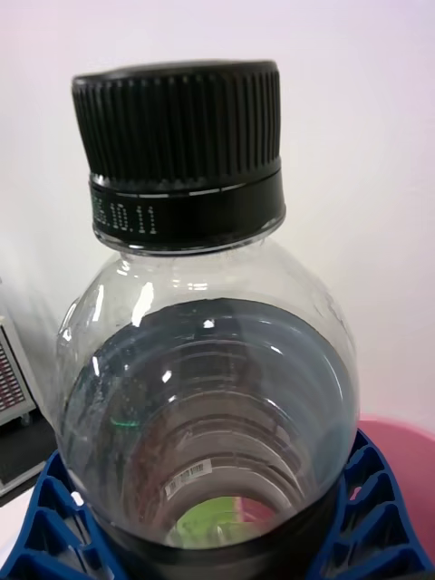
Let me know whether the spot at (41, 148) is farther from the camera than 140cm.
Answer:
no
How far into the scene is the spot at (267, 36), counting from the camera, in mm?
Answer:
266mm
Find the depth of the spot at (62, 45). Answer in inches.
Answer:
20.0in
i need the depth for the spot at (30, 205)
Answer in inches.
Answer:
34.2in
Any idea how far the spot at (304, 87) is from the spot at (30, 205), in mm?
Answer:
803mm
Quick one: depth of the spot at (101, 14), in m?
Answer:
0.413m
